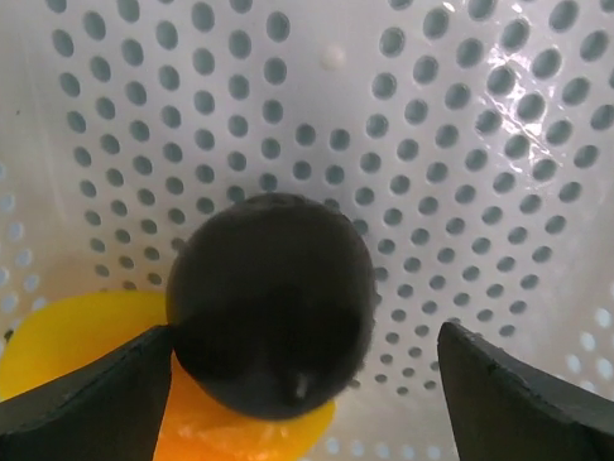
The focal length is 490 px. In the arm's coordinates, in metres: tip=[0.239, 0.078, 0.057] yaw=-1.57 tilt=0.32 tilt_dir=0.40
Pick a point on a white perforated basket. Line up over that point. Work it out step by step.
White perforated basket: at (504, 124)
Going straight down, the gripper lands at: (303, 331)
Gap right in the image: about 0.056 m
Gap up in the image: about 0.053 m
Image right, in the arm's axes = (cos(yaw), sin(yaw)) = (cos(-1.57), sin(-1.57)) = (0.001, -1.000)
Image up, in the arm's axes = (-sin(yaw), cos(yaw)) = (1.000, 0.001)
Move = gap right * image right + gap up * image up = 0.056 * (0.001, -1.000) + 0.053 * (1.000, 0.001) = (0.053, -0.056) m
Target = tip + move = (0.239, 0.078) + (0.053, -0.056) = (0.292, 0.022) m
Length of the move = sqrt(0.053^2 + (-0.056)^2) = 0.077 m
Lined up before moving (within 0.02 m)? 0.077 >= 0.02, so no
